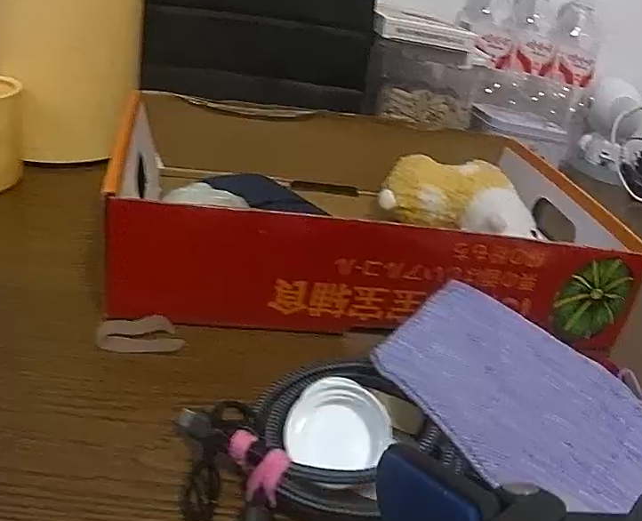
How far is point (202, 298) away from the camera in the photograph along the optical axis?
340 mm

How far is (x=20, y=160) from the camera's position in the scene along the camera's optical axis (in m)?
0.48

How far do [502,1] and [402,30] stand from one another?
8.76 inches

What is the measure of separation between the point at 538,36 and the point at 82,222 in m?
0.61

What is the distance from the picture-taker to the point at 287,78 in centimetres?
67.2

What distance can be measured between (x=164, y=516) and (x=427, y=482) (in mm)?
147

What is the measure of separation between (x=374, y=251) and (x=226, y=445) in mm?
137

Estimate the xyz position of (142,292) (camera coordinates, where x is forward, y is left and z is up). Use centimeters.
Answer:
(33.3, 9.1, -1.6)

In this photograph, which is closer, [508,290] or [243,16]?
[508,290]

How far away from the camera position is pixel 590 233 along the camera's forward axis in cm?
44.8

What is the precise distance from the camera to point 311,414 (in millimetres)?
257

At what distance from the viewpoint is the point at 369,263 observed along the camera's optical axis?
34.6 centimetres

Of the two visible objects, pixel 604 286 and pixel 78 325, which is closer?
pixel 78 325

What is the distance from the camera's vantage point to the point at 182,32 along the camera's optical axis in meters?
0.64

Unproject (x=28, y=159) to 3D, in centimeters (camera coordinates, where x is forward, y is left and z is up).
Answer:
(51.5, 24.2, 8.7)

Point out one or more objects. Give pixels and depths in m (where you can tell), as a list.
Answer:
- plush toy (456,196): 0.497 m
- red box (349,289): 0.353 m
- dark pouch (274,193): 0.474 m
- coiled cable (319,497)

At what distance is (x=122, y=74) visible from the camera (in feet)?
1.75

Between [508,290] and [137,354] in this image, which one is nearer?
[137,354]
